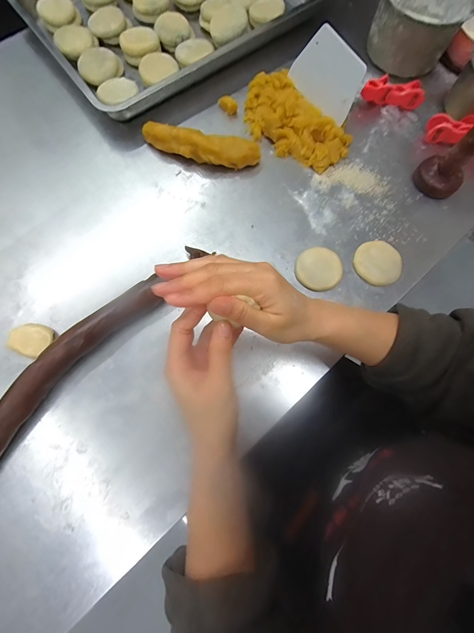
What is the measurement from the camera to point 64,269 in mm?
424

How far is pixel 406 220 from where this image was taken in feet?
1.506

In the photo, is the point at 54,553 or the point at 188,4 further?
the point at 188,4

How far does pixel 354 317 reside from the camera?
295 mm

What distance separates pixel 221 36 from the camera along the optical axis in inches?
19.06

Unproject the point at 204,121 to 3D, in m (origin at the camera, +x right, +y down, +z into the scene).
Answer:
(-0.055, -0.329, 0.495)

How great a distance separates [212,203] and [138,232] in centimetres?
12.1

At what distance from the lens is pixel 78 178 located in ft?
1.500

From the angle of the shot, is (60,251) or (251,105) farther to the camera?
(251,105)

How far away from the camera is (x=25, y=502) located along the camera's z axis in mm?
340

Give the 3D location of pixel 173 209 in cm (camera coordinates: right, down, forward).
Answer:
(-9.7, -16.4, 44.9)

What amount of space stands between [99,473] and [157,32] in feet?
2.306

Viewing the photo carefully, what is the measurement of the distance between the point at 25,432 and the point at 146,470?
6.18 inches

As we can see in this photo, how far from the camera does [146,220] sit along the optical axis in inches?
17.53

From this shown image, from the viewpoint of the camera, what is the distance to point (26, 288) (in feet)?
1.342

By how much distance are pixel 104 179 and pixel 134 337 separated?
0.258 metres

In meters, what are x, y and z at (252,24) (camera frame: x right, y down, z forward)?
(0.029, -0.534, 0.537)

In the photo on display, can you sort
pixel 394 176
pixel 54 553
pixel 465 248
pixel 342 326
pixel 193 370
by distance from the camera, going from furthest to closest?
pixel 465 248, pixel 394 176, pixel 54 553, pixel 342 326, pixel 193 370

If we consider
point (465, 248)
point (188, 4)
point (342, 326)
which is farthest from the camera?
point (465, 248)

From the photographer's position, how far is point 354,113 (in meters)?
0.504

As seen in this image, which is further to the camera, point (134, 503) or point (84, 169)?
point (84, 169)

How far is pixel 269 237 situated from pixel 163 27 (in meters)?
0.429

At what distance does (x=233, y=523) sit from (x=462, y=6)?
839mm
